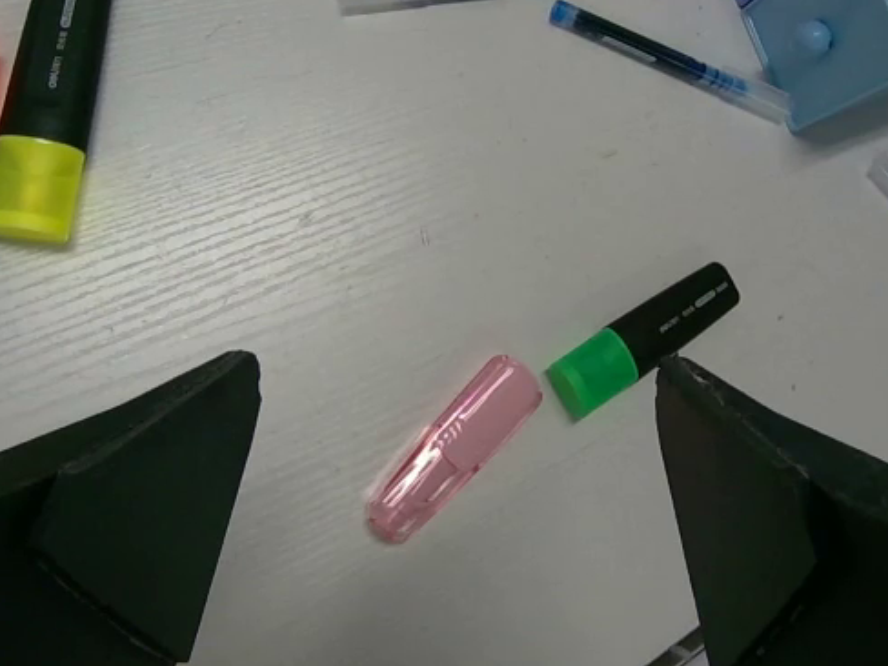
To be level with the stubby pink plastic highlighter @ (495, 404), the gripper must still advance 6.4 centimeters.
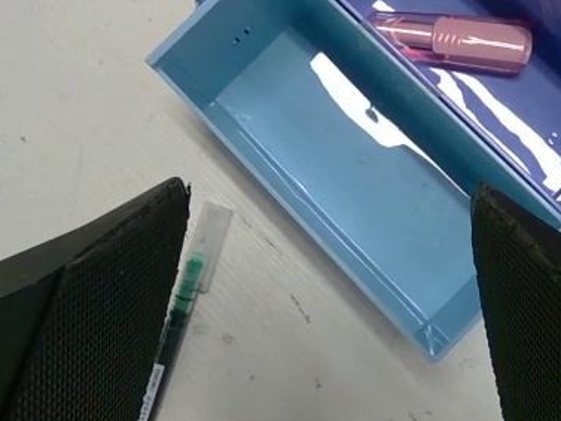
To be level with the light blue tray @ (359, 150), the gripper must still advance 9.9 centimeters.
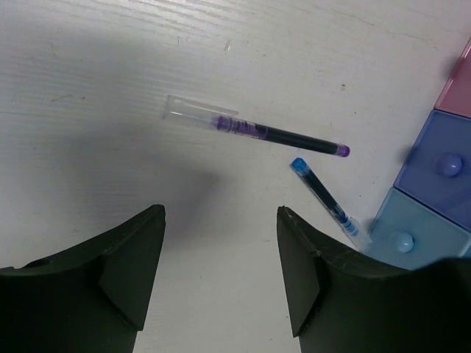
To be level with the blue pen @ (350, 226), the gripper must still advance 5.4 centimeters.
